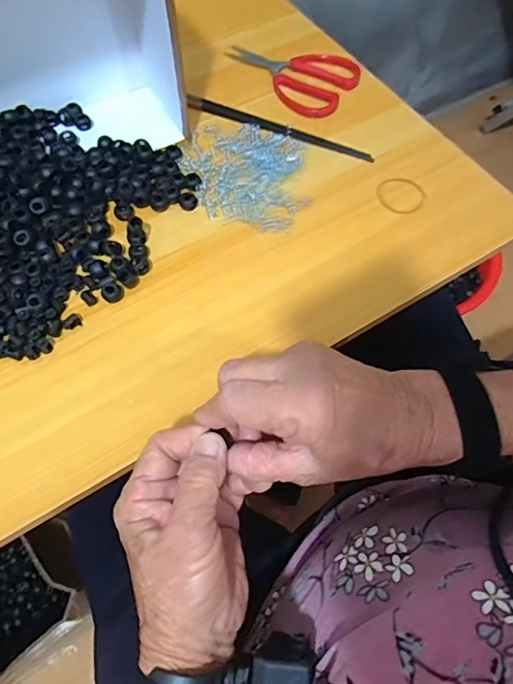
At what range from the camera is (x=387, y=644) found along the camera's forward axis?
245 millimetres

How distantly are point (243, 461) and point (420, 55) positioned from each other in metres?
1.203

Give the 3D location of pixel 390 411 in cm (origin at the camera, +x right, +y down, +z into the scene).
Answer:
(7.6, 3.9, 27.2)

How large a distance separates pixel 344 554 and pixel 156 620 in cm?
13.0

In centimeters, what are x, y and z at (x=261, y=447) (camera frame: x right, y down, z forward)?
(0.3, 6.2, 28.6)

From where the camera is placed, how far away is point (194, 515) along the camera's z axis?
0.842 ft

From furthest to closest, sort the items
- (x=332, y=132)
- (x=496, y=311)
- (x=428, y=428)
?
(x=496, y=311) > (x=332, y=132) > (x=428, y=428)

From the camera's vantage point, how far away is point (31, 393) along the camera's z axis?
1.275 feet

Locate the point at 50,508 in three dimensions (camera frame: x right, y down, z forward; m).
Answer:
(-0.152, 0.123, 0.356)

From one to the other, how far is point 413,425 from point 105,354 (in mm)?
256

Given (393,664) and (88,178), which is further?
(88,178)

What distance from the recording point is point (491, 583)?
0.249 metres

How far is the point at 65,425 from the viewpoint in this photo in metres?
0.380

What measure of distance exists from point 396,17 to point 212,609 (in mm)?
1164

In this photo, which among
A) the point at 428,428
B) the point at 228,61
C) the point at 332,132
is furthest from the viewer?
the point at 228,61

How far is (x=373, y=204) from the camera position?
1.587 ft

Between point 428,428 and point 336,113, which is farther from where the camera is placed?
point 336,113

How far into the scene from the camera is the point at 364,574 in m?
0.301

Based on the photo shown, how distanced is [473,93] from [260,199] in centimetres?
121.8

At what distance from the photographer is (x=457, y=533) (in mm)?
301

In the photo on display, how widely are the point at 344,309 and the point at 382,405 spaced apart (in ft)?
0.535

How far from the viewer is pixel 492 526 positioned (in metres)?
0.297

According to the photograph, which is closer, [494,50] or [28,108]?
[28,108]
